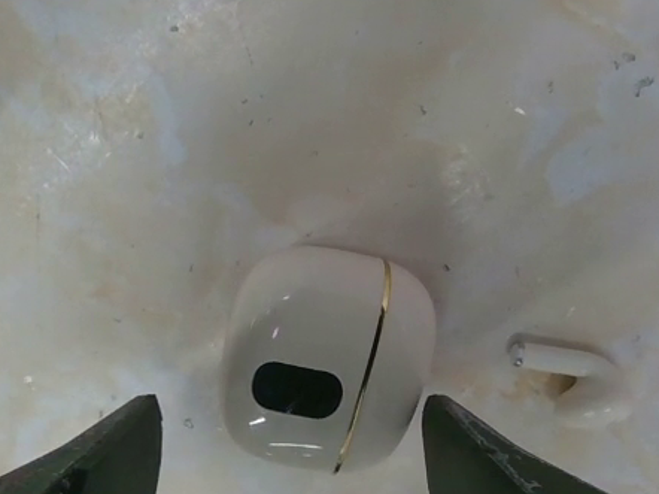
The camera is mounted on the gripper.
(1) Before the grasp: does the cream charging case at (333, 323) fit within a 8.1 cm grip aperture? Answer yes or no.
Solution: Yes
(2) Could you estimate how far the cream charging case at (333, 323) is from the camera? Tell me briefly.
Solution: Its depth is about 12.9 cm.
